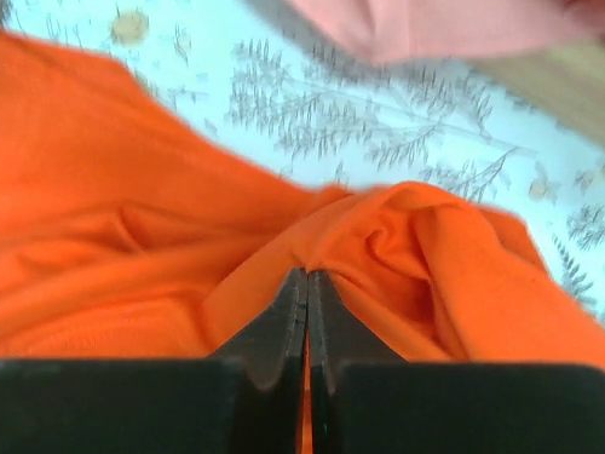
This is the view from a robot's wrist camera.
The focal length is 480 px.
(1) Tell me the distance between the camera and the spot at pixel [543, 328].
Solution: 19.1 centimeters
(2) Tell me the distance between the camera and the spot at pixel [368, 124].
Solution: 25.0 centimeters
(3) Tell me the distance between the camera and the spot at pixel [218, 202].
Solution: 24.2 centimeters
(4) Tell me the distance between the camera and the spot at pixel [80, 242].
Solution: 22.0 centimeters
